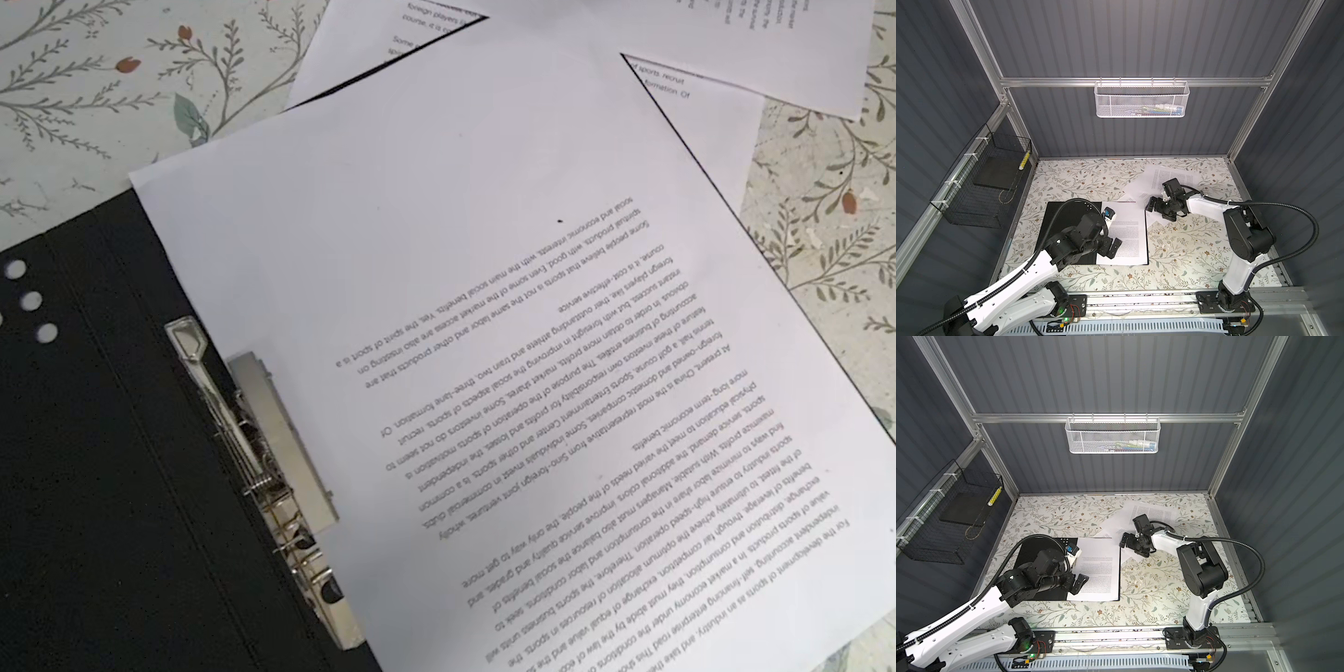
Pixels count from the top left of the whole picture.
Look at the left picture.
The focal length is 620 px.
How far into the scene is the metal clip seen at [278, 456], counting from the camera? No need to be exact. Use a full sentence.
The distance between the lens and the metal clip seen at [278, 456] is 0.24 meters.
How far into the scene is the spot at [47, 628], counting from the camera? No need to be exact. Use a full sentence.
The distance between the lens and the spot at [47, 628] is 0.26 meters.
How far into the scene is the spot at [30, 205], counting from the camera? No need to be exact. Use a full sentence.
The distance between the lens and the spot at [30, 205] is 0.32 meters.
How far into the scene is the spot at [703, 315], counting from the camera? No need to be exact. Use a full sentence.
The distance between the lens and the spot at [703, 315] is 0.25 meters.
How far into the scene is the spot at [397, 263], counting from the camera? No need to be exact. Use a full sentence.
The distance between the lens and the spot at [397, 263] is 0.28 meters.
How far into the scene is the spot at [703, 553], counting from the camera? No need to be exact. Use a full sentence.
The distance between the lens and the spot at [703, 553] is 0.22 meters.
